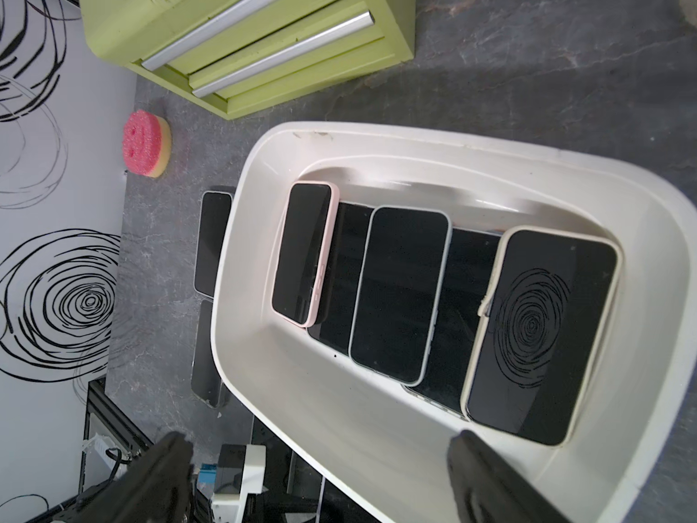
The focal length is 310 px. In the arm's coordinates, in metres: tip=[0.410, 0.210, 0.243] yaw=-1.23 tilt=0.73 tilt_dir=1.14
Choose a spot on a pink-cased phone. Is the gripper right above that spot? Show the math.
Pink-cased phone: pixel (334, 188)
Where the gripper would land: (450, 339)
Gap right in the picture ≈ -0.113 m
Gap up in the picture ≈ 0.138 m
Picture right, in the arm's axes = (cos(yaw), sin(yaw)) = (cos(-1.23), sin(-1.23)) = (0.334, -0.942)
Picture up, in the arm's axes = (-sin(yaw), cos(yaw)) = (0.942, 0.334)
Move = gap right × picture right + gap up × picture up = -0.113 × (0.334, -0.942) + 0.138 × (0.942, 0.334) = (0.092, 0.153) m
Target = tip + move = (0.410, 0.210) + (0.092, 0.153) = (0.502, 0.363) m
Distance to move = √(0.092² + 0.153²) = 0.179 m
Lined up (within 0.02 m)? 0.179 ≥ 0.02, so no
